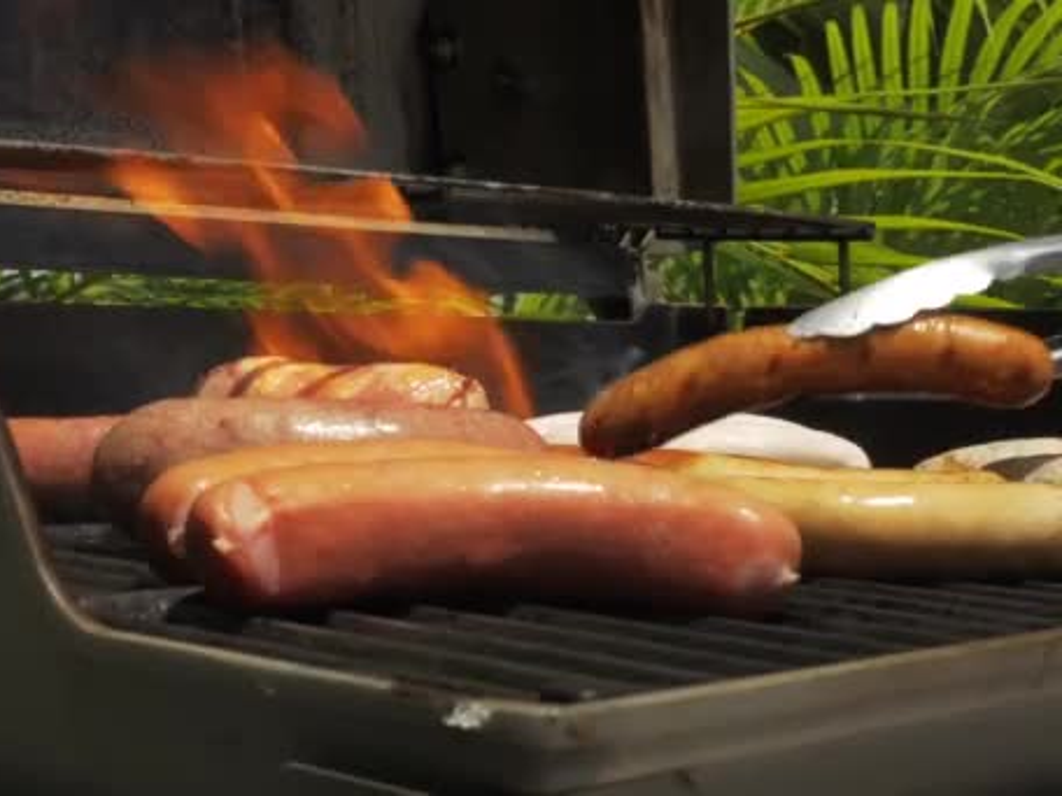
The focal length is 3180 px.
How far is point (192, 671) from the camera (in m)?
0.607
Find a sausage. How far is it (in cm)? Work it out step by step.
Location: (490, 534)
Opposite edges: (187, 529), (797, 538)
Apparent size = sqrt((797 - 187)^2 + (538 - 529)^2) = 610 px
Physical size ≈ 13.0 cm
Depth = focal length * physical size / apparent size = 3180 * 13.0 / 610 = 67.8 cm
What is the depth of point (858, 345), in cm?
80.5
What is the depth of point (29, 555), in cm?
63.1
